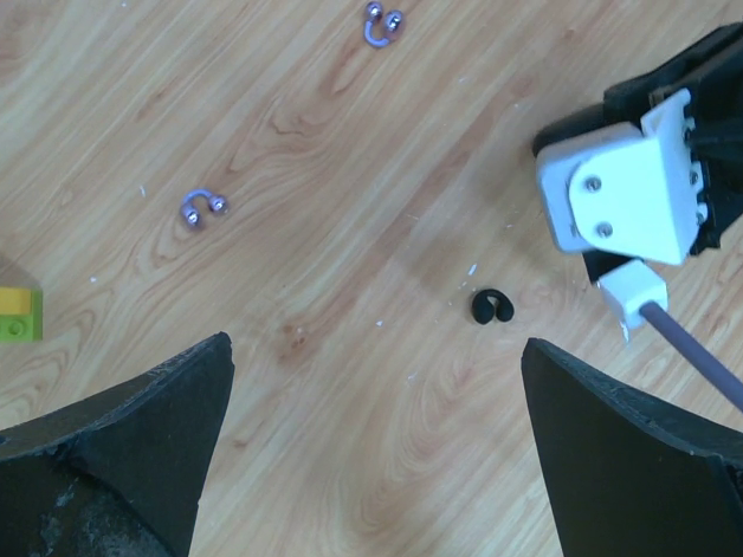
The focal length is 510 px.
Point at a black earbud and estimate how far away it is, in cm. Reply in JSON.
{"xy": [485, 310], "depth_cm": 32.5}
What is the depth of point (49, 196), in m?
0.324
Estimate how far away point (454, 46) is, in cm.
34.5
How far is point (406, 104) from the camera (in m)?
0.341
